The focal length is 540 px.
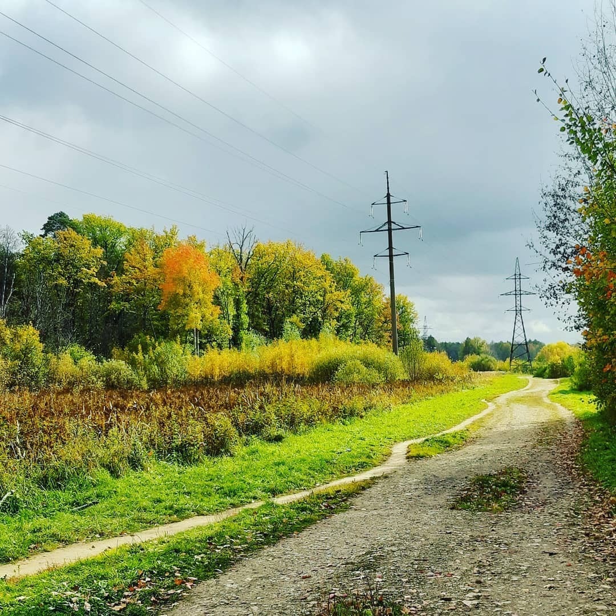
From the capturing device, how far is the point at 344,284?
64.0 m

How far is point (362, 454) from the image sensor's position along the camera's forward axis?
14.0 metres

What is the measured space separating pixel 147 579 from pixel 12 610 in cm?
144

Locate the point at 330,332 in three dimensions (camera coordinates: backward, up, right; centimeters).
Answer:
(-5256, -240, 217)

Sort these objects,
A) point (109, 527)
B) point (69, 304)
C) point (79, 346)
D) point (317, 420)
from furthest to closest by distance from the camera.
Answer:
point (69, 304)
point (79, 346)
point (317, 420)
point (109, 527)

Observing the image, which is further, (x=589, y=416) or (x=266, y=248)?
(x=266, y=248)

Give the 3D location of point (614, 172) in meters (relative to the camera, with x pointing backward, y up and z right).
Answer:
(-7.14, 1.78, 4.02)

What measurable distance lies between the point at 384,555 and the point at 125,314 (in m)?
50.7

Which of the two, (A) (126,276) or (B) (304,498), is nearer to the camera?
(B) (304,498)

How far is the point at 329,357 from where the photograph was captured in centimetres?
2908

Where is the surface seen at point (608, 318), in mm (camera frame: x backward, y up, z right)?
(-10320, -200, 5692)

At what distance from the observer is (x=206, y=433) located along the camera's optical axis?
14.0 meters

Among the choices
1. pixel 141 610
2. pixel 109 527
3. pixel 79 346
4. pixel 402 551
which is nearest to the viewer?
pixel 141 610

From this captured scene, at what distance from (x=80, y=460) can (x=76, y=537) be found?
9.64 ft

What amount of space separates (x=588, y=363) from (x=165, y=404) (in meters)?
13.6

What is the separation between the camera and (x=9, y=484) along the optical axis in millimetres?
10133

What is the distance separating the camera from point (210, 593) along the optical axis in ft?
20.3

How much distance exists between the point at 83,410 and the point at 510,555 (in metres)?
11.1

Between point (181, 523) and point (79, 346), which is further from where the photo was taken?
point (79, 346)

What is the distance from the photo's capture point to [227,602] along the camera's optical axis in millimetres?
5902

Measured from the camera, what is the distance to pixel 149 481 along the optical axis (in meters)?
11.2

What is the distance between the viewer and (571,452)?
13180mm

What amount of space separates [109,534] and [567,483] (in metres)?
8.13
